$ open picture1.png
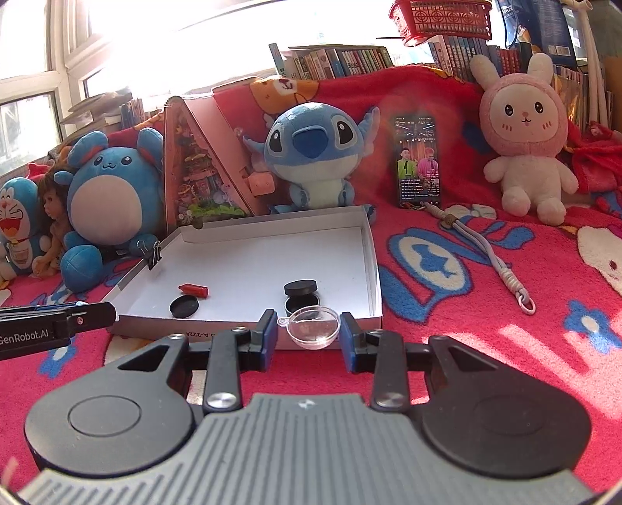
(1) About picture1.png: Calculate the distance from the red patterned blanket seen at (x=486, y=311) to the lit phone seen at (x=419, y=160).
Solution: Straight line: 30.5 cm.
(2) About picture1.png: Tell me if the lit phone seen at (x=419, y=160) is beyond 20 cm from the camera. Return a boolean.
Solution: True
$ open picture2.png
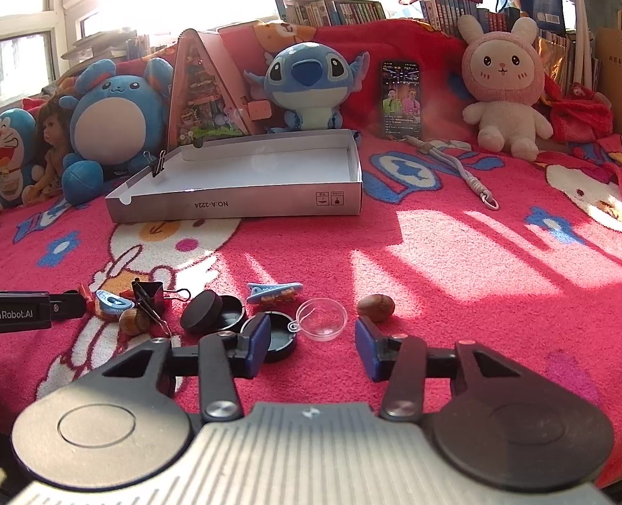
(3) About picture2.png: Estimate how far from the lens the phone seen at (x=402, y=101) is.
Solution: Close to 51.1 cm.
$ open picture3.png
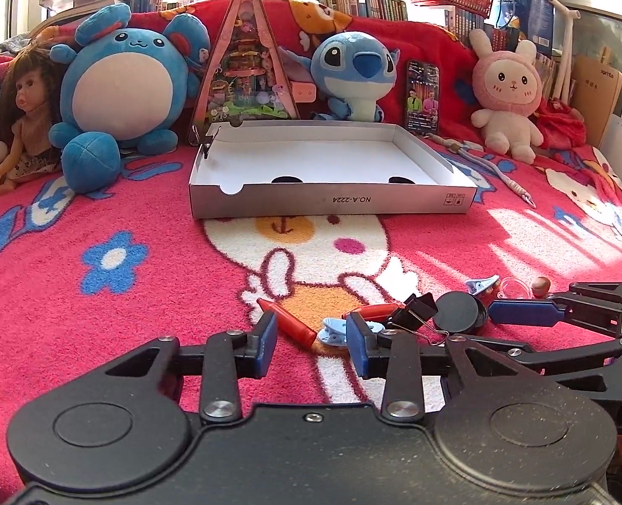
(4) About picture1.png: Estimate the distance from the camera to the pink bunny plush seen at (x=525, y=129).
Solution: Roughly 32.5 cm.
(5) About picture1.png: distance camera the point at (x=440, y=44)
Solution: The depth is 39.6 cm.
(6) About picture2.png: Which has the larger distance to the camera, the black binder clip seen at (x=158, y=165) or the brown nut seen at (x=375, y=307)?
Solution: The farther one is the black binder clip.
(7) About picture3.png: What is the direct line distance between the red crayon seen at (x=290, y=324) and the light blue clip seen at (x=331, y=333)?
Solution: Approximately 2.5 cm.
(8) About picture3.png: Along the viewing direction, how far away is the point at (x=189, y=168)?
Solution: That's 36.1 cm.
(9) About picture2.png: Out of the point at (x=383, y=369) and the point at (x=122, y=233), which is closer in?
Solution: The point at (x=383, y=369), it seems.
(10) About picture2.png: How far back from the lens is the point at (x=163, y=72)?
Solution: 44.0 cm from the camera.
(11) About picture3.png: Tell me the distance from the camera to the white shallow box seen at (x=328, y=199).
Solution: Roughly 28.2 cm.
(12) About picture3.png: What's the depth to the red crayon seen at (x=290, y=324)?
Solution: Close to 18.0 cm.
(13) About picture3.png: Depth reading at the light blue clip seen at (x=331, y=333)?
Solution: The depth is 17.5 cm.
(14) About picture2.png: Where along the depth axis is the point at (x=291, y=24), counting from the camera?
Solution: Close to 48.3 cm.
